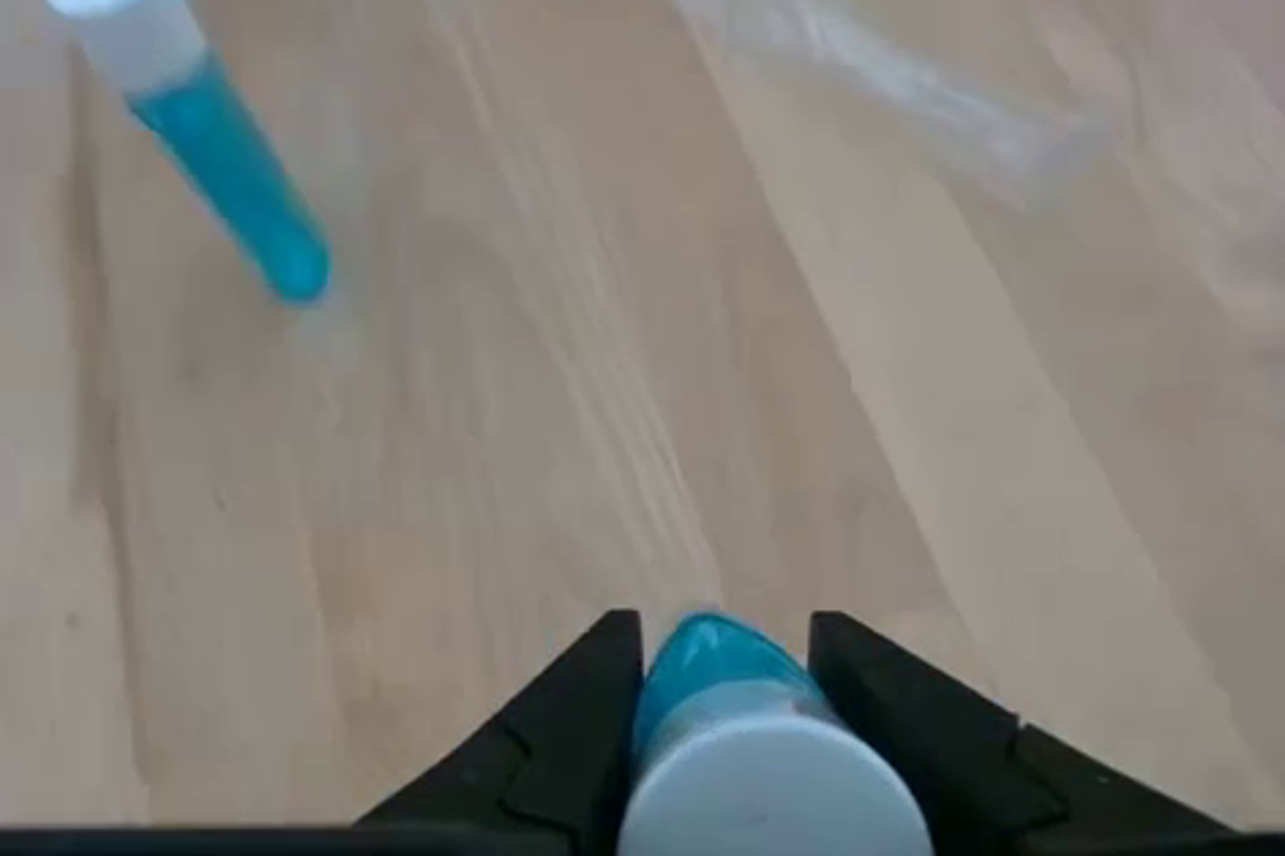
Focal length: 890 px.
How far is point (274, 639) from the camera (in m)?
0.205
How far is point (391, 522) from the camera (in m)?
0.214
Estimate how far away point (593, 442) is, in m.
0.216
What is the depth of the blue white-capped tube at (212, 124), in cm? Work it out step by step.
Physical size ≈ 1.9 cm
Endpoints: (172, 156), (241, 102)
Apparent size = √((241 - 172)² + (156 - 102)²) = 88 px
Distance from the camera = focal length · physical size / apparent size = 890 · 1.9 / 88 = 19.2 cm
